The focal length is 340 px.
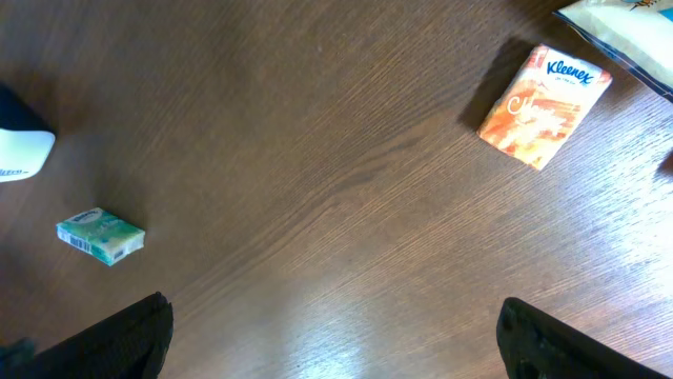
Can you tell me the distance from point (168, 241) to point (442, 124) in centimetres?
34.0

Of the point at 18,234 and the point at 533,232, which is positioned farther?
the point at 18,234

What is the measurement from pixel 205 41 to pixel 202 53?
11 millimetres

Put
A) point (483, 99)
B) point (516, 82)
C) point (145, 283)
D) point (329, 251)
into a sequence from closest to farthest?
1. point (516, 82)
2. point (483, 99)
3. point (329, 251)
4. point (145, 283)

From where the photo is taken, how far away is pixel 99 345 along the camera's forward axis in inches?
2.63

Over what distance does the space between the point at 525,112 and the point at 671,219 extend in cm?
15.2

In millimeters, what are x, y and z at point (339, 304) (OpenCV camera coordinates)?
(6, 129, 377)

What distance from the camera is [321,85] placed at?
30.3cm

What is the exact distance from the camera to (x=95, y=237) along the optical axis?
0.381 metres

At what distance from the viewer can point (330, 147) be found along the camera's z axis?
1.049 ft

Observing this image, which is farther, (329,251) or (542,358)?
(329,251)

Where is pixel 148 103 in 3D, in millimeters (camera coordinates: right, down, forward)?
(-195, -90, 358)

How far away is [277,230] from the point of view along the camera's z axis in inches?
14.42

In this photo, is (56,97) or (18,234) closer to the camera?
(56,97)

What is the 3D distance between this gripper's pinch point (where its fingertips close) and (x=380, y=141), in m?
0.228

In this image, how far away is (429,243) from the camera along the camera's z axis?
1.068ft

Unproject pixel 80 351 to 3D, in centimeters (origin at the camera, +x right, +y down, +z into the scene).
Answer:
(-4.7, 3.0, 6.3)

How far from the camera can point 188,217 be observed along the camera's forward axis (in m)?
0.393

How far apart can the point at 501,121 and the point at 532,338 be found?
0.208 metres

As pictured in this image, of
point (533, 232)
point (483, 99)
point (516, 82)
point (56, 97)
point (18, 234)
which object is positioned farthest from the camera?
point (18, 234)

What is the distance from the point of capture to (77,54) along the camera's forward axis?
36.2 cm

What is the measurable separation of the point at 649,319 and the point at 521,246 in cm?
12.4

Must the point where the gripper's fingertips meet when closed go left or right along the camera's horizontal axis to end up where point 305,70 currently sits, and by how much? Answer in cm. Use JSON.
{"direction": "left", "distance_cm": 2.5}

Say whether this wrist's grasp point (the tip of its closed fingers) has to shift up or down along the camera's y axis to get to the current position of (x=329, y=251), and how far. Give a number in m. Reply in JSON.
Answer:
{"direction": "down", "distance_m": 0.031}

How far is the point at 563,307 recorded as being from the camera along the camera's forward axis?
12.25 inches

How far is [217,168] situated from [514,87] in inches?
11.18

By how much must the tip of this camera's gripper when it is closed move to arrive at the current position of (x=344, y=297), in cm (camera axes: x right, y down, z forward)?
(1.2, 8.4, 27.7)
